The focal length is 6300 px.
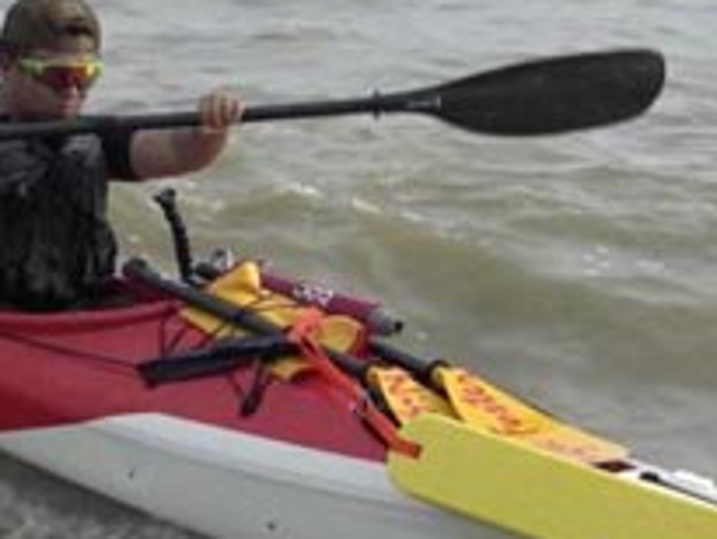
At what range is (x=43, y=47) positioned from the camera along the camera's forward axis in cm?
1400

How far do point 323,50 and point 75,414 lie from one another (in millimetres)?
10855

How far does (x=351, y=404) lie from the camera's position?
44.5ft

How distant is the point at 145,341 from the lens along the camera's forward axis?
558 inches

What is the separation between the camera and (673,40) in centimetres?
2609

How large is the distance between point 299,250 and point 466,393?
5508mm

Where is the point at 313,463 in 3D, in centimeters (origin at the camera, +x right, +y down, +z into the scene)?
(-10, 42, 1350)

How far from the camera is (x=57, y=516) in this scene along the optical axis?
1463cm

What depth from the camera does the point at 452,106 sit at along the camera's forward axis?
14.6m

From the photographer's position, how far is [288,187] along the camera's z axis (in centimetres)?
2003

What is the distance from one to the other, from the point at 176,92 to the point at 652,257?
393 cm

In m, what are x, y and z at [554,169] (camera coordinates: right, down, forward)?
(0.66, -0.33, 21.18)

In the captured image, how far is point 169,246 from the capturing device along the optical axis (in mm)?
18901

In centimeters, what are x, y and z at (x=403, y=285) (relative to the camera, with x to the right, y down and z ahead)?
(13, 5, 1857)

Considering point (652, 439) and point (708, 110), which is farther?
point (708, 110)

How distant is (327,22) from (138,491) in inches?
477

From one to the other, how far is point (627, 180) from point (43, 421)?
6.91m

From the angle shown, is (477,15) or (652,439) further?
(477,15)

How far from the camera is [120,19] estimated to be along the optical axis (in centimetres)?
2585

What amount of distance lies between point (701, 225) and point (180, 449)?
21.0ft
